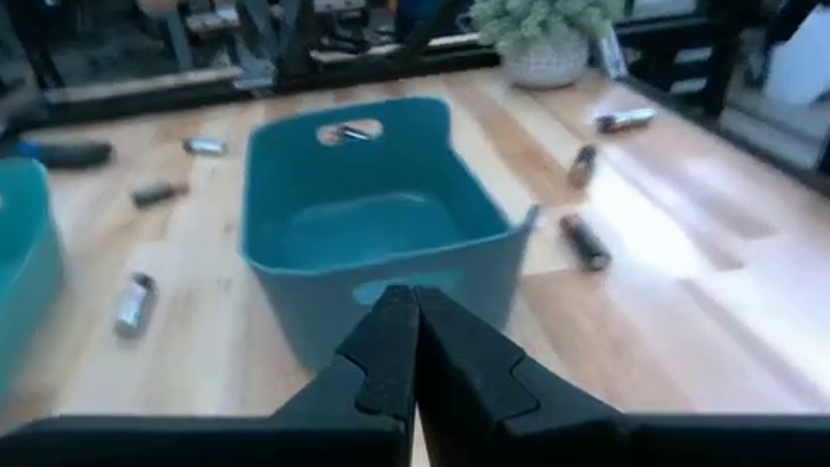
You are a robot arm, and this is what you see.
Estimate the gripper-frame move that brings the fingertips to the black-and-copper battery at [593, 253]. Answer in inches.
Move 5.1 in to the right, 3.2 in down and 8.4 in forward.
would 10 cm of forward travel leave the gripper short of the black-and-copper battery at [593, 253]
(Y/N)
Y
